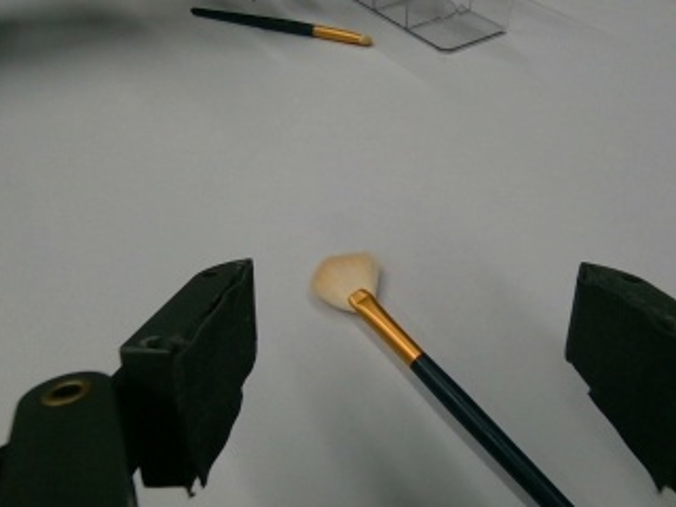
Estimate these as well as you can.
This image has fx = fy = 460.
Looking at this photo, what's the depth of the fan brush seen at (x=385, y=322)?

16.3 cm

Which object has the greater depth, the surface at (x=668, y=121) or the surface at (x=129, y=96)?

the surface at (x=129, y=96)

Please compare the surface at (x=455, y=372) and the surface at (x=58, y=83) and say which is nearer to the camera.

the surface at (x=455, y=372)

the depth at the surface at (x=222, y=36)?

34.0 cm

